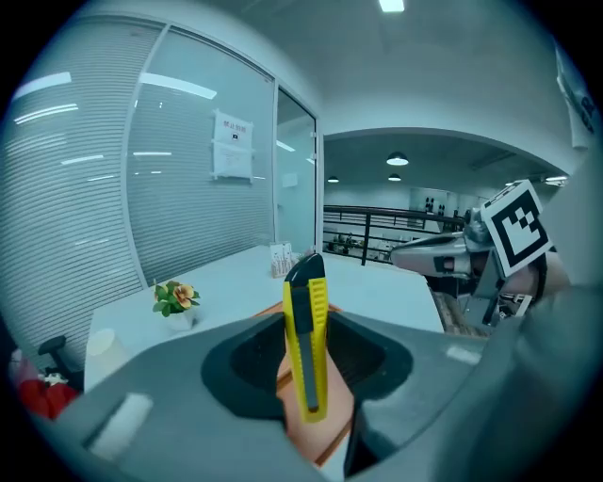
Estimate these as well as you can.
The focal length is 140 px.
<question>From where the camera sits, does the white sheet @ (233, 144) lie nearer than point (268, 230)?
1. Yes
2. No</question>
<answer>1.</answer>
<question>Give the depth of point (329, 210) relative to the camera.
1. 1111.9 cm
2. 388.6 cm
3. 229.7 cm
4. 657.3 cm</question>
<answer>3.</answer>
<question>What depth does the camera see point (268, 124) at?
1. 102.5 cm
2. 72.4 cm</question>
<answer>1.</answer>
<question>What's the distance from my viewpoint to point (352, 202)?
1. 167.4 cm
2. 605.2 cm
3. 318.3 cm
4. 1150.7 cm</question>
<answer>2.</answer>
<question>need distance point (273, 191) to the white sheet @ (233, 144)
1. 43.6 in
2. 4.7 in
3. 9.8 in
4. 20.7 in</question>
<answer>4.</answer>
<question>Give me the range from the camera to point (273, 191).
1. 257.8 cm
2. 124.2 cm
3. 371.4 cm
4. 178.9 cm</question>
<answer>2.</answer>
